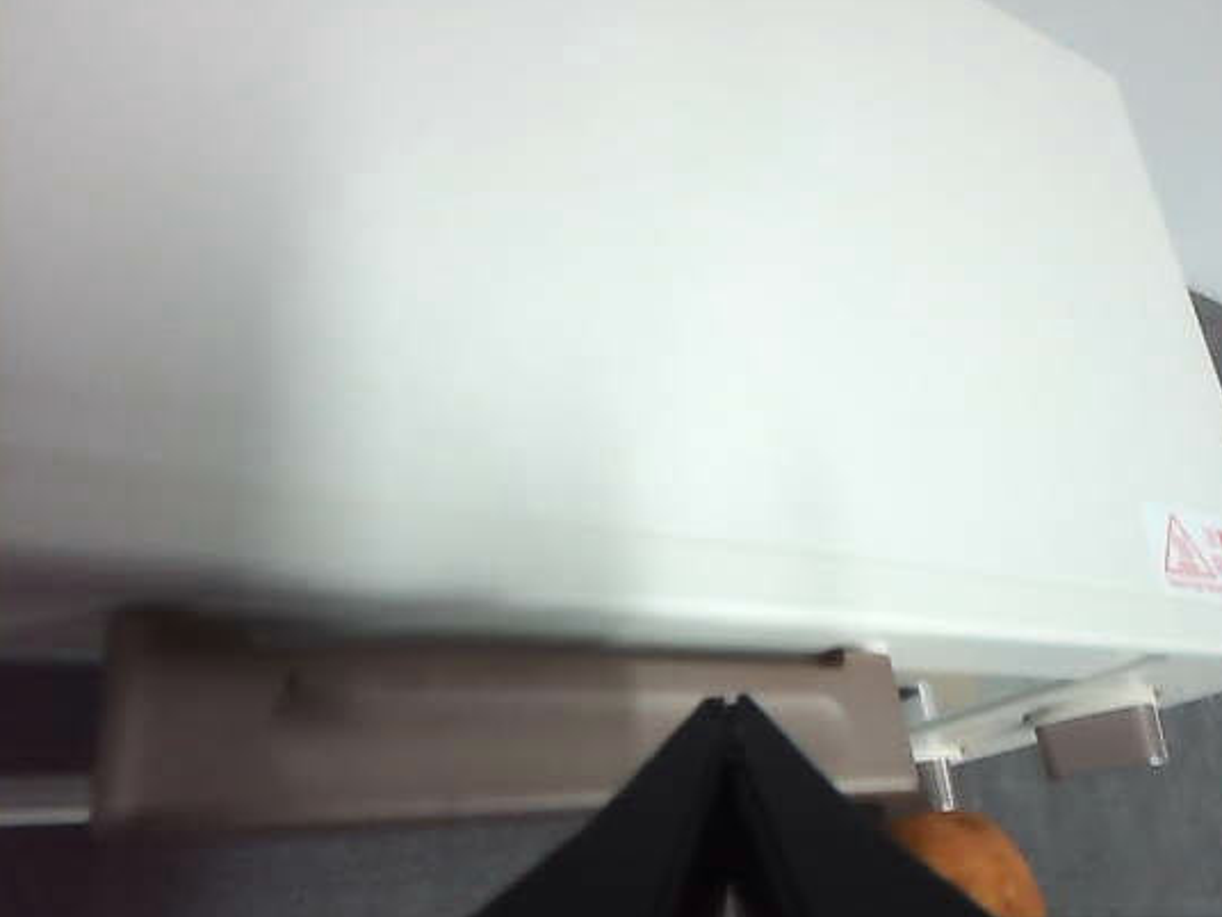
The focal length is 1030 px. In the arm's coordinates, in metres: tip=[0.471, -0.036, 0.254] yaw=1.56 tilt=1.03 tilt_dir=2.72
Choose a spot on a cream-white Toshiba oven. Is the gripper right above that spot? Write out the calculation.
Cream-white Toshiba oven: at (509, 366)
Where the gripper would land: (607, 831)
Gap right in the picture ≈ -0.024 m
Gap up in the picture ≈ 0.072 m
Picture right, in the arm's axes = (cos(yaw), sin(yaw)) = (cos(1.56), sin(1.56)) = (0.011, 1.000)
Picture up, in the arm's axes = (-sin(yaw), cos(yaw)) = (-1.000, 0.011)
Move = gap right × picture right + gap up × picture up = -0.024 × (0.011, 1.000) + 0.072 × (-1.000, 0.011) = (-0.072, -0.023) m
New position = tip + move = (0.471, -0.036) + (-0.072, -0.023) = (0.399, -0.059) m
Length of the move = √((-0.072)² + (-0.023)²) = 0.076 m
Lined up (within 0.02 m)? 0.076 ≥ 0.02, so no
